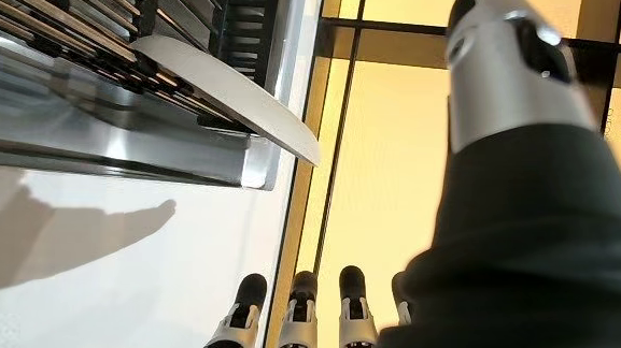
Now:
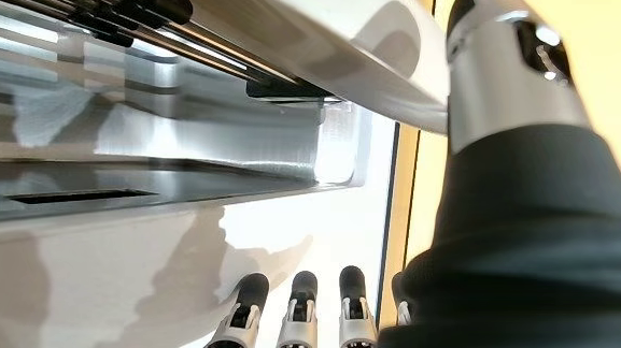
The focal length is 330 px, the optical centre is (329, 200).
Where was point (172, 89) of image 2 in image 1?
[129, 107]
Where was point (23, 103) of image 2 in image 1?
[21, 107]
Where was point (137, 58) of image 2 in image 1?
[106, 83]
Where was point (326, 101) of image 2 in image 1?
[252, 135]
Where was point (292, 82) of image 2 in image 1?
[230, 121]
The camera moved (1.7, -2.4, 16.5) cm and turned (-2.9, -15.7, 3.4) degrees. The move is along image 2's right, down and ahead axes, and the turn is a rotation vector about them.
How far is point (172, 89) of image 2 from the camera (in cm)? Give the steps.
Match in image 1: (129, 107)
Lens distortion: small
Without the rotation = (129, 107) rotated by (2.9, 15.7, -3.4) degrees = (231, 109)
Disparity in x = 231 - 172 = 59 px
Pixels from centre = 231 - 329 = -98 px
Depth = (focal length · move right - pixels from centre · move ahead) / disparity = (330 · 1.7 - (-98) · 16.5) / 59 = (561 - (-1617)) / 59 = 2178 / 59 = 36.9 cm
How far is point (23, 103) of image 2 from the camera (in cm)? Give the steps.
Match in image 1: (21, 107)
Lens distortion: small
Without the rotation = (21, 107) rotated by (2.9, 15.7, -3.4) degrees = (152, 120)
Disparity in x = 152 - 23 = 129 px
Pixels from centre = 152 - 329 = -177 px
Depth = (focal length · move right - pixels from centre · move ahead) / disparity = (330 · 1.7 - (-177) · 16.5) / 129 = (561 - (-2920.5)) / 129 = 3481.5 / 129 = 27.0 cm
